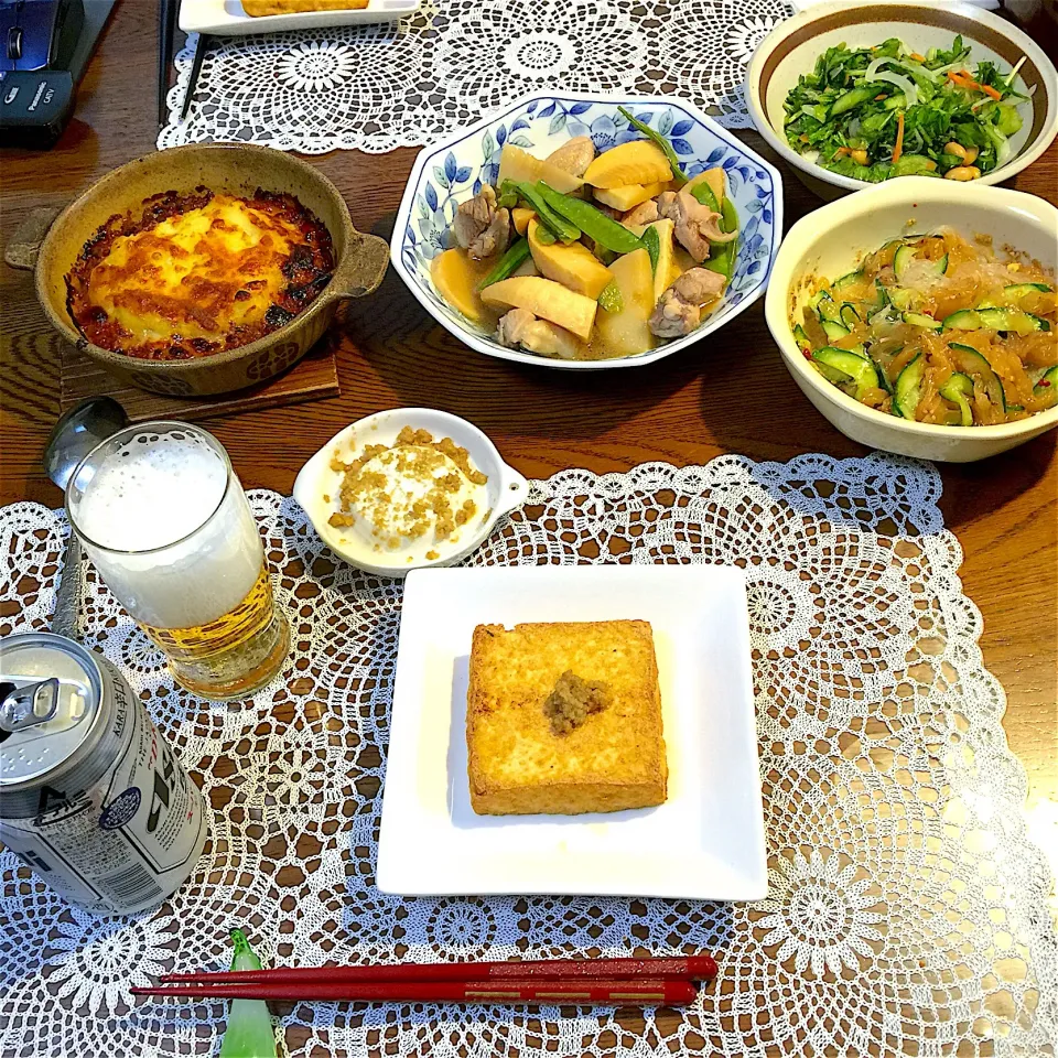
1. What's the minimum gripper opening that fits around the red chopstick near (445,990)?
Looks like 0.7 cm.
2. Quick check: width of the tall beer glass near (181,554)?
I'd say 6.6 cm.
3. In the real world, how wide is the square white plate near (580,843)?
Somewhere near 15.6 cm.
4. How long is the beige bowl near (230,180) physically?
It comes to about 17.9 cm.
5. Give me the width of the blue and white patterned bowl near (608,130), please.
I'd estimate 20.6 cm.
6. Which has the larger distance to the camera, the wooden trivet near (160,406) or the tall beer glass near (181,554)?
the wooden trivet
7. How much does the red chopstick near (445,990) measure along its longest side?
I'd guess 22.7 cm.
